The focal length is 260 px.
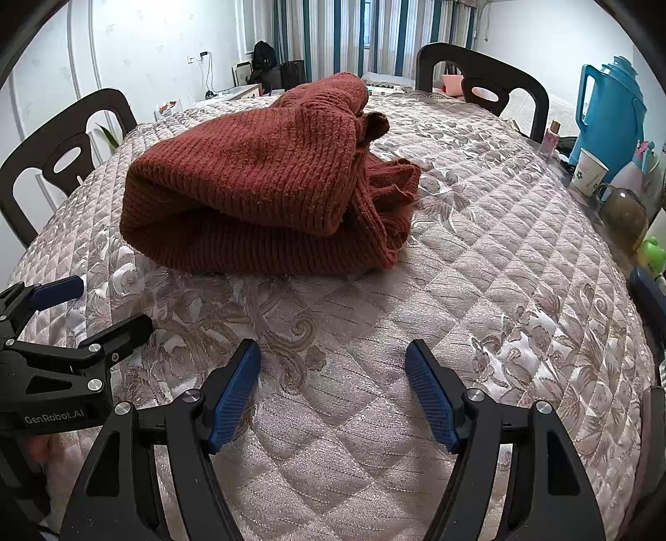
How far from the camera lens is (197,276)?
0.147m

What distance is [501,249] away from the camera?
15.8cm

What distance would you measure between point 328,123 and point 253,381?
12.3 centimetres

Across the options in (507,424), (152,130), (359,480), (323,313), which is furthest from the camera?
(152,130)

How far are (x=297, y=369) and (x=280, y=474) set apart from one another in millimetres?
49

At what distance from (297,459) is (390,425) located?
0.135ft

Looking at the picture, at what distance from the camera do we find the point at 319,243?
0.424 feet

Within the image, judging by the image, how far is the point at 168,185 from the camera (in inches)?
4.11

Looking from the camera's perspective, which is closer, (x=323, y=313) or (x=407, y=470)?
(x=407, y=470)

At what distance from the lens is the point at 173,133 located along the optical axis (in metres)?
0.366

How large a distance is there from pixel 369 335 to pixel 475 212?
146mm

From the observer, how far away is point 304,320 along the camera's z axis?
0.417 ft

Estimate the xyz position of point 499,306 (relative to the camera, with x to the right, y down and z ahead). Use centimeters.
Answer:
(10.1, 1.6, 12.9)

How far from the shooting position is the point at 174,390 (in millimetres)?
105

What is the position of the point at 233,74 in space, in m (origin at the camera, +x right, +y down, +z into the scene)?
(-1.172, -2.489, 2.202)

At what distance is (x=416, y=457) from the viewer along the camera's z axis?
0.084 meters

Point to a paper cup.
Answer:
[589,171]

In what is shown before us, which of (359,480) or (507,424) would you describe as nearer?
(507,424)
